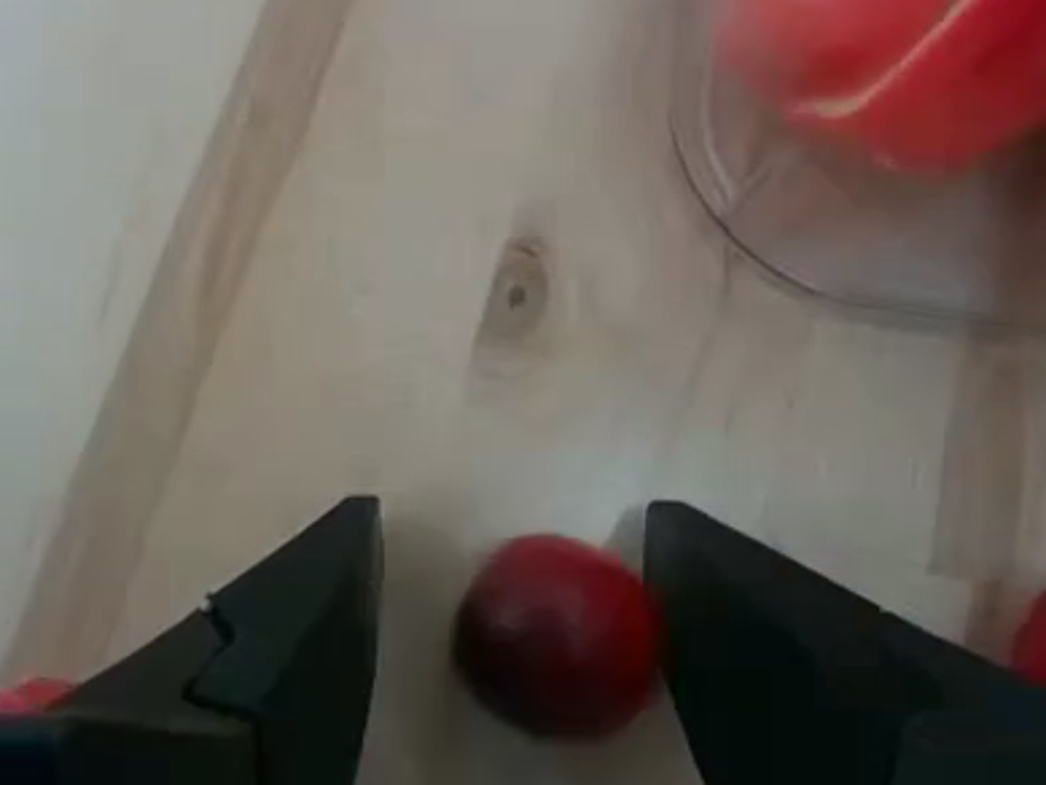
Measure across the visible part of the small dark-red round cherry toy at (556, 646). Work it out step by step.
Real size ≈ 2.3 cm
Edges: (544, 734), (571, 540)
Size in pixels = √((571 − 544)² + (734 − 540)²) = 196 px
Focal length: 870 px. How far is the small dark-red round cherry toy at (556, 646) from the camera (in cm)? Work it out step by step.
Depth = focal length × real size / size in pixels = 870 × 2.3 / 196 = 10.2 cm
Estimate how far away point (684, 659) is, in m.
0.093
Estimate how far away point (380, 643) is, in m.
0.108
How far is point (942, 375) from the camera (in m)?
0.118
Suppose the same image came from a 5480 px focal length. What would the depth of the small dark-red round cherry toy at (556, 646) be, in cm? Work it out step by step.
Depth = focal length × real size / size in pixels = 5480 × 2.3 / 196 = 64.3 cm
